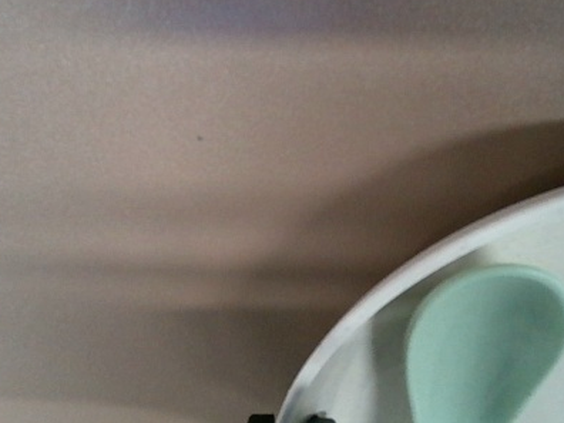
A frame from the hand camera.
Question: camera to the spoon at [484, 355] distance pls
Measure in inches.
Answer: 5 in

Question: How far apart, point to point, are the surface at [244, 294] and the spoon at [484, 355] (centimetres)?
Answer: 6 cm

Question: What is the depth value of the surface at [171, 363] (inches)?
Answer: 6 in

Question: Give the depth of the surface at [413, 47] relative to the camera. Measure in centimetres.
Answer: 11 cm

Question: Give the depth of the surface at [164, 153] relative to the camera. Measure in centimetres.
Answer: 12 cm

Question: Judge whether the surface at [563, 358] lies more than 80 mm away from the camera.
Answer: yes

